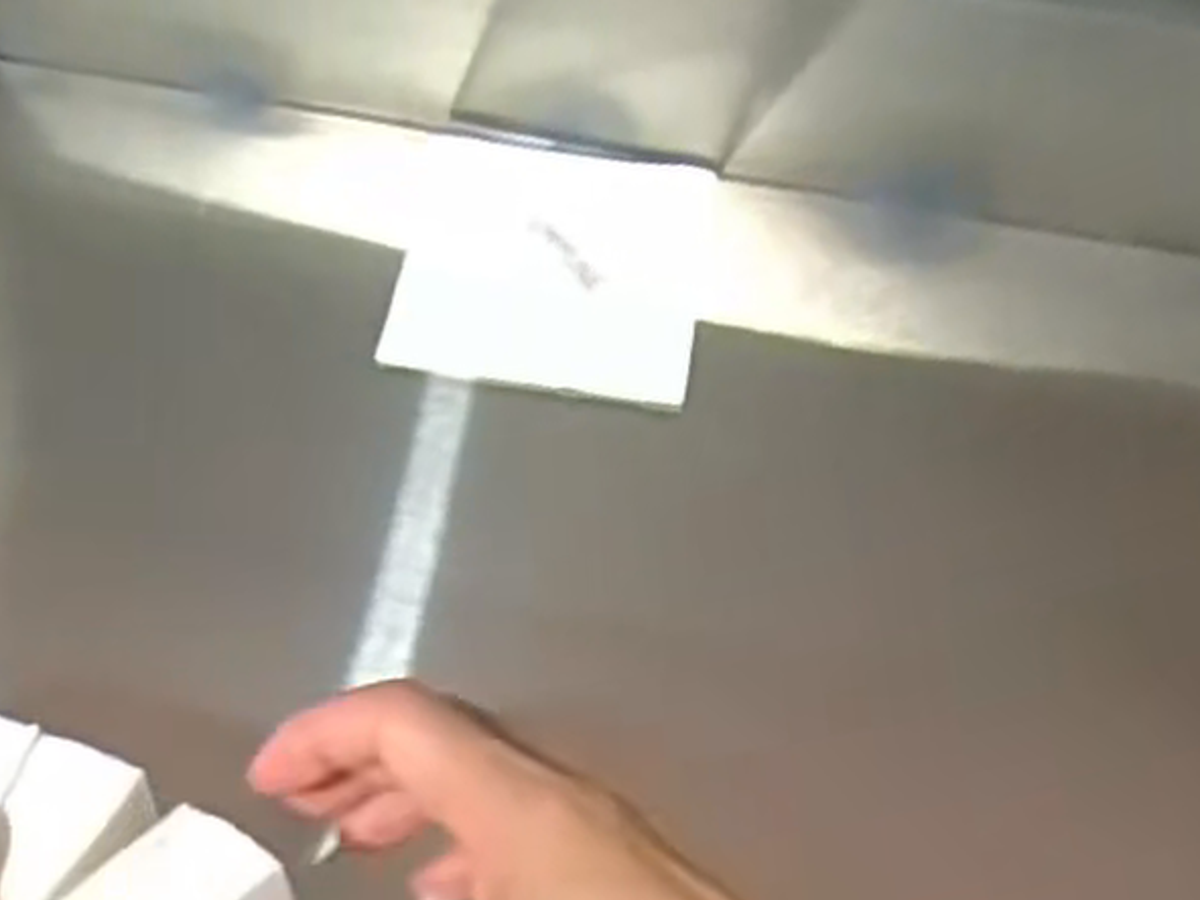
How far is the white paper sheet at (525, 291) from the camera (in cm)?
62.1
